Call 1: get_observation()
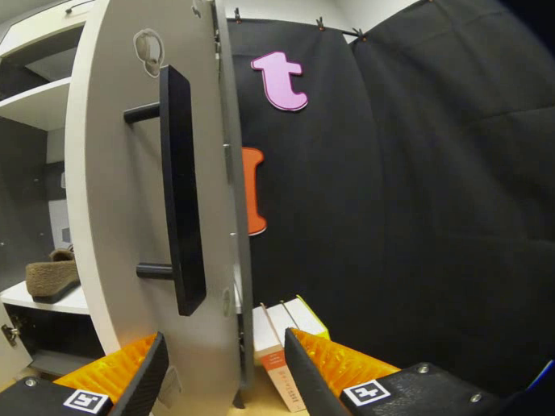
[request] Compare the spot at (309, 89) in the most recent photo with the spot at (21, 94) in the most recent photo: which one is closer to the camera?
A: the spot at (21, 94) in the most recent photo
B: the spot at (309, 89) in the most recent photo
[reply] A
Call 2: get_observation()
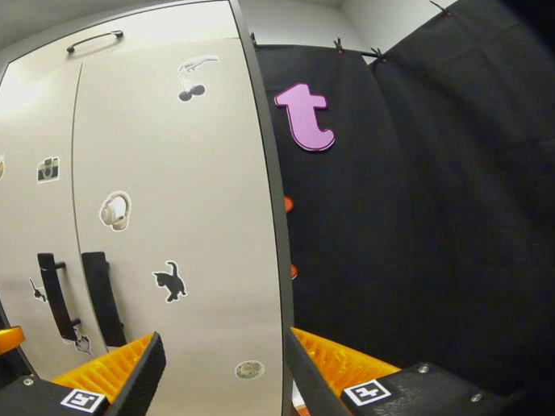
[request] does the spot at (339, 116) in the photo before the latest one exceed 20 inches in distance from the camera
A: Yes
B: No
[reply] A
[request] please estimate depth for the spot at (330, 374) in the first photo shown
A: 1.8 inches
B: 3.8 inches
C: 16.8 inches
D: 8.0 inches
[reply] B
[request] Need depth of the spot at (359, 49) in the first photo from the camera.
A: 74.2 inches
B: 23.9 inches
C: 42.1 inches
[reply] C
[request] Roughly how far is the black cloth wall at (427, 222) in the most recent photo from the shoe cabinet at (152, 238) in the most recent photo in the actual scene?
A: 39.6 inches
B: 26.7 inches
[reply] A
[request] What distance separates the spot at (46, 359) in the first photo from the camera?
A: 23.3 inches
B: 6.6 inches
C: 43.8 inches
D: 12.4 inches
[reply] D
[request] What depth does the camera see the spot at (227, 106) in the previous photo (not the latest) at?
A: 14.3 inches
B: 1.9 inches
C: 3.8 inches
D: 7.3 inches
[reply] A
